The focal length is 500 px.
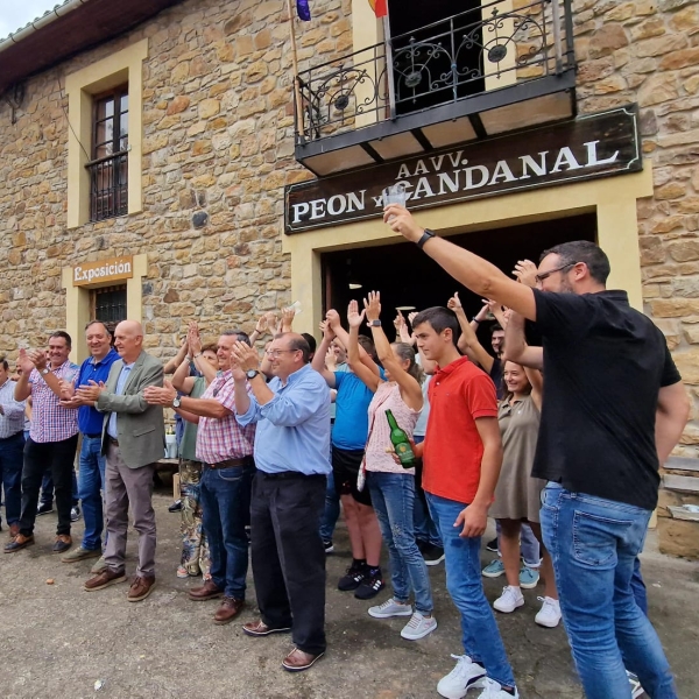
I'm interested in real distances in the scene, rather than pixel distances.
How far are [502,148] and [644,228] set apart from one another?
1484mm

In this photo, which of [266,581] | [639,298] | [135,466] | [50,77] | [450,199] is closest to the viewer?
[266,581]

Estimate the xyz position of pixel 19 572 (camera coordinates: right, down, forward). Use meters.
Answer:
(-2.67, 1.81, 4.04)

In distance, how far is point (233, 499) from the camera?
3262 mm

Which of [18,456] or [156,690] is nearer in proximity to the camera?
[156,690]

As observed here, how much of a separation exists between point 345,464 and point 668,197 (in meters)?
3.50

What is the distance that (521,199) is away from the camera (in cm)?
476

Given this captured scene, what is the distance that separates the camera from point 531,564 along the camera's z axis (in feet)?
12.5

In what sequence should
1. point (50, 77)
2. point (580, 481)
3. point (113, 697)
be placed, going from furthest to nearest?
point (50, 77)
point (113, 697)
point (580, 481)

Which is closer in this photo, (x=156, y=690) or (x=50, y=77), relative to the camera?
(x=156, y=690)

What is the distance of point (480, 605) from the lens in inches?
90.8

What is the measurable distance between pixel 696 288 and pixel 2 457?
6.61 m

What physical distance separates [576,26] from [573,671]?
5.18 meters

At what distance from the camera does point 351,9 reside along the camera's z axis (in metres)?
5.77

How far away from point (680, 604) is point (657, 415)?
202 cm

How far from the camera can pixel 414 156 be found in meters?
5.28

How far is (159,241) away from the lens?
7.12 meters

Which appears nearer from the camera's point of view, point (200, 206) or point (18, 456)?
point (18, 456)

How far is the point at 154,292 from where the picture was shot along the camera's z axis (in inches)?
280

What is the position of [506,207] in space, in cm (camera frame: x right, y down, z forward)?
(152, -137, 483)

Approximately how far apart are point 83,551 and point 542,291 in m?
4.34

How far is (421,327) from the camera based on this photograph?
258cm

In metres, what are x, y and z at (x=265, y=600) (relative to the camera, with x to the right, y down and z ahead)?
(-0.50, 1.50, 2.97)
